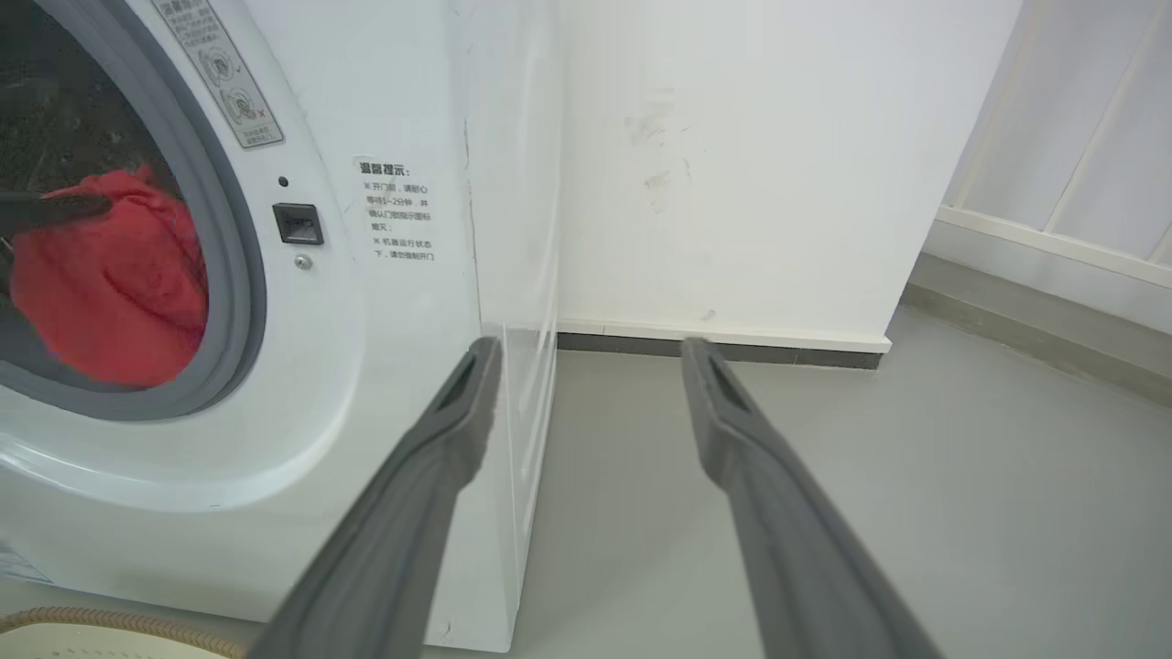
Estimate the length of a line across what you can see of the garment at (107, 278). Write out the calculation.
True size ~ 15.2 cm
Edge pixels: (86, 178), (130, 385)
Apparent size = sqrt((130 - 86)**2 + (385 - 178)**2) = 212 px
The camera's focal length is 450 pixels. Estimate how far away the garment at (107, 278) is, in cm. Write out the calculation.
Depth = focal length * true size / apparent size = 450 * 15.2 / 212 = 32.3 cm
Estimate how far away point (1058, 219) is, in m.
1.110
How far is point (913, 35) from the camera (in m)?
0.665
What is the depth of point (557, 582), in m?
0.571
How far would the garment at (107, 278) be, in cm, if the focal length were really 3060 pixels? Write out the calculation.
Depth = focal length * true size / apparent size = 3060 * 15.2 / 212 = 219.4 cm
